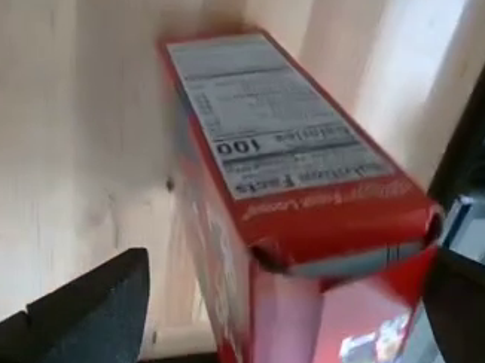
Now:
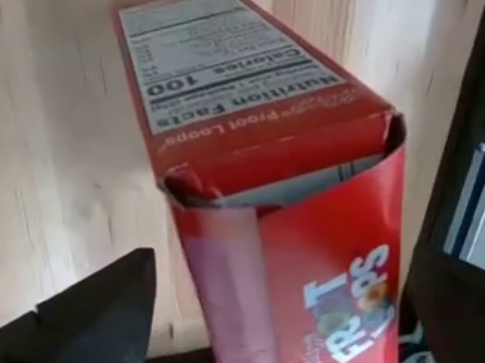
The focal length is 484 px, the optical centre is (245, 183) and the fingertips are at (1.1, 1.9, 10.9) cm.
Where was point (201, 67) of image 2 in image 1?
[262, 131]
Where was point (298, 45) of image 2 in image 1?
[344, 120]
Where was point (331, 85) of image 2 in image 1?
[381, 174]
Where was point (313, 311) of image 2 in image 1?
[343, 360]
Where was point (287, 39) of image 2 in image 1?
[335, 112]
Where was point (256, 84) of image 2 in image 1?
[317, 160]
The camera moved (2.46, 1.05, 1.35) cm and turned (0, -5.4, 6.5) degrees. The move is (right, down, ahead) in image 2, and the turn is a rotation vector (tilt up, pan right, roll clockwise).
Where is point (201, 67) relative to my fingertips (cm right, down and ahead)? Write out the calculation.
In image 1: (262, 131)
Lens distortion: small
With the camera's turn undone = (262, 131) rotated by (0, 5.4, -6.5) degrees = (302, 126)
Parallax in x = 302 - 201 = 101 px
Pixels from centre = 302 - 245 = 57 px
Depth = (focal length × move right - pixels from centre × move ahead) / parallax = (484 × 2.46 - 57 × 1.35) / 101 = (1190.64 - 76.95) / 101 = 1113.69 / 101 = 11.0 cm
Right of the camera = (x - centre x) × depth / focal length = (201 - 245) × 11.0 / 484 = -1.0 cm
Down from the camera = (y - centre y) × depth / focal length = (67 - 183) × 11.0 / 484 = -2.6 cm
Offset = (right, down, depth) - fingertips = (-1.0, -2.6, 11.0) - (1.1, 1.9, 10.9) = (-2.1, -4.5, 0.1) cm
Would closing now pinch that exact spot? no
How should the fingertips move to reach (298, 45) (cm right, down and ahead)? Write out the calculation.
In image 1: (344, 120)
Lens distortion: small
With the camera's turn undone = (344, 120) rotated by (0, 5.4, -6.5) degrees = (384, 105)
Parallax in x = 384 - 298 = 86 px
Pixels from centre = 384 - 245 = 139 px
Depth = (focal length × move right - pixels from centre × move ahead) / parallax = (484 × 2.46 - 139 × 1.35) / 86 = (1190.64 - 187.65) / 86 = 1002.99 / 86 = 11.7 cm
Right of the camera = (x - centre x) × depth / focal length = (298 - 245) × 11.7 / 484 = 1.3 cm
Down from the camera = (y - centre y) × depth / focal length = (45 - 183) × 11.7 / 484 = -3.3 cm
Offset = (right, down, depth) - fingertips = (1.3, -3.3, 11.7) - (1.1, 1.9, 10.9) = (0.2, -5.2, 0.8) cm
Would closing now pinch that exact spot? no
